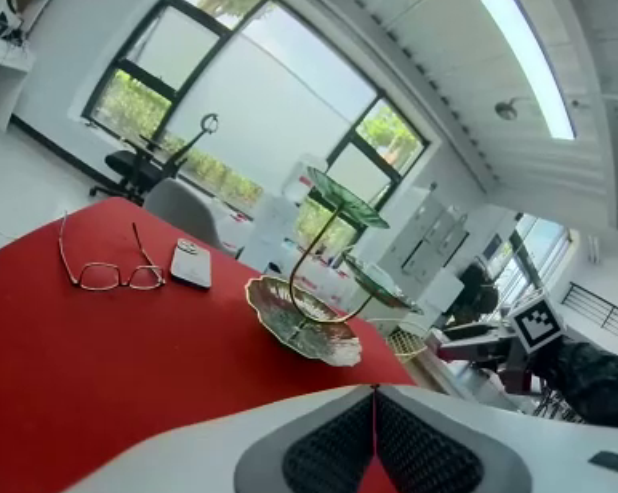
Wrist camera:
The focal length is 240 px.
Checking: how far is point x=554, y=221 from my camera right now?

Approximately 6.3 ft.

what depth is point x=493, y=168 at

About 8.9 ft from the camera.

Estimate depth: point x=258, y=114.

About 8.6 ft.

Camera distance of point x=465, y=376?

Roughly 8.4 ft from the viewpoint.

